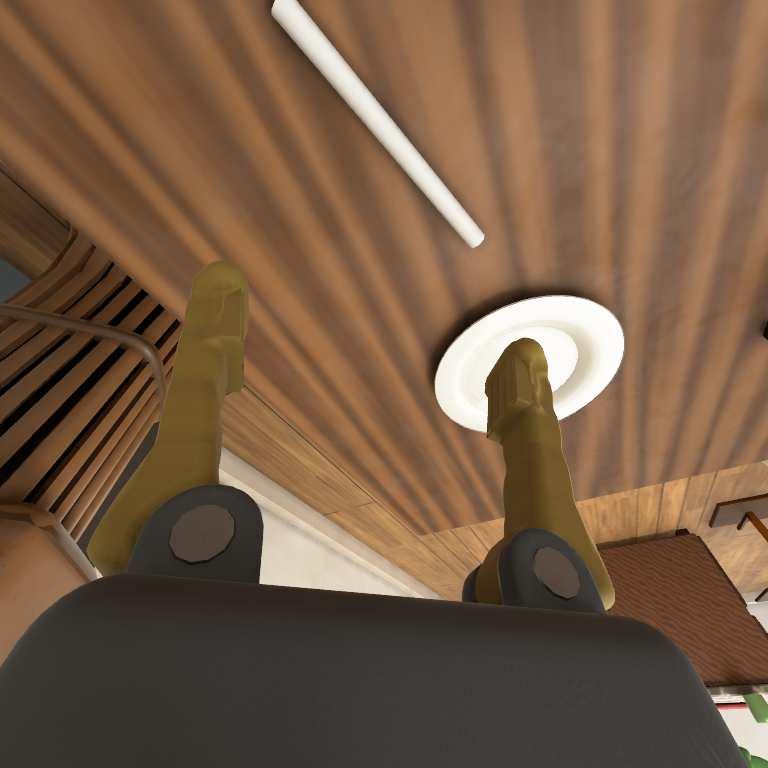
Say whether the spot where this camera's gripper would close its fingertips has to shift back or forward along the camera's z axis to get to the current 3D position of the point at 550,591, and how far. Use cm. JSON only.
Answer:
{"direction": "back", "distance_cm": 7.4}

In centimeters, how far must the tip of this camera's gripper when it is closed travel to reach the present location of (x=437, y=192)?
12.7

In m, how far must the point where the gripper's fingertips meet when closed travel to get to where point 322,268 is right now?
0.14

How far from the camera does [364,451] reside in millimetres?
414

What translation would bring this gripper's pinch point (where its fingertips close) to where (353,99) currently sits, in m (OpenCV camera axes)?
(-0.015, -0.130, 0.041)

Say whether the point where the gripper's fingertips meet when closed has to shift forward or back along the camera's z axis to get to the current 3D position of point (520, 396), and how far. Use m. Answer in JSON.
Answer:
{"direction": "back", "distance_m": 0.027}

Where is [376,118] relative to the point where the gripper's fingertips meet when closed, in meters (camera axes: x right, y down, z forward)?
(-0.003, -0.124, 0.046)

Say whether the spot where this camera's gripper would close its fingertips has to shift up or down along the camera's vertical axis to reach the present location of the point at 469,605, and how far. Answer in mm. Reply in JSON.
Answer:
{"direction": "down", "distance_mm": 53}

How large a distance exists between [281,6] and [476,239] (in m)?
0.15

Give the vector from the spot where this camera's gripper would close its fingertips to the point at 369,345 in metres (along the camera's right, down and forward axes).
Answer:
(-0.012, -0.014, 0.167)

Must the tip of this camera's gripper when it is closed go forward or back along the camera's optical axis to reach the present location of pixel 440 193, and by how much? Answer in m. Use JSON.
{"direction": "forward", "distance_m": 0.072}

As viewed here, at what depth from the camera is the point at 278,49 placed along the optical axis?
0.17m

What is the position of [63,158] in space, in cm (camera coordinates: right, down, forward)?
(-19.5, -13.7, 20.0)

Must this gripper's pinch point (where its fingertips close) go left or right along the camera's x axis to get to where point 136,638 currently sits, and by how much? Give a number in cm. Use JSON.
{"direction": "left", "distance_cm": 2.3}

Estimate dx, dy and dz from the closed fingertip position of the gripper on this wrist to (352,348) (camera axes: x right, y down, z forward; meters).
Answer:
(-0.028, -0.011, 0.169)

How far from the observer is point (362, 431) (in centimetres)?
38.7

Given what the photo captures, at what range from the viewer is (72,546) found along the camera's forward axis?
390mm

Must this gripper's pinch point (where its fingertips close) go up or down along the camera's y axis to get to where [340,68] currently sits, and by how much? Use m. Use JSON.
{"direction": "up", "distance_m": 0.139}
